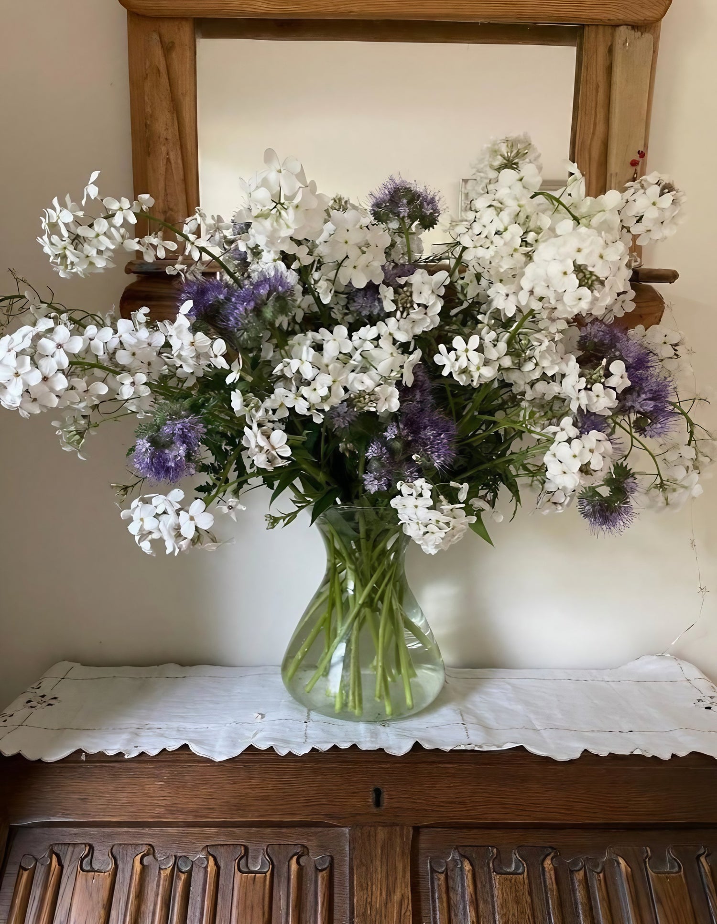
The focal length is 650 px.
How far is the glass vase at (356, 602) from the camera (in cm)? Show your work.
Edge pixels: (363, 507), (363, 721)
True size ≈ 26.6 cm
Apparent size = 721 − 507 = 214 px
Distance = focal length × true size ÷ apparent size = 650 × 26.6 ÷ 214 = 80.8 cm
